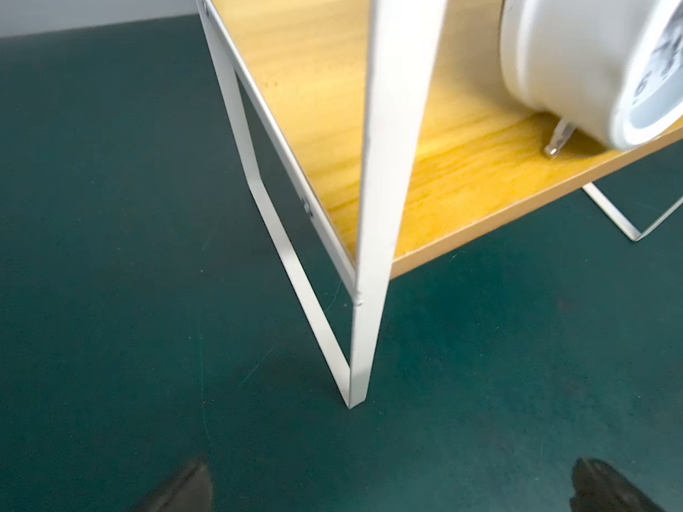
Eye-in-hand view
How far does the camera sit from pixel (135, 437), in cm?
around 24.4 cm
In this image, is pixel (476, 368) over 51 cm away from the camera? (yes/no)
no
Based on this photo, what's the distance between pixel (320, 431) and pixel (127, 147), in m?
around 0.288 m
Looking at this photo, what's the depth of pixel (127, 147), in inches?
around 14.4 in
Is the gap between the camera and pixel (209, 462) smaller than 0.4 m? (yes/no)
yes
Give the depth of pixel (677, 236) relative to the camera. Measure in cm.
around 29.6 cm
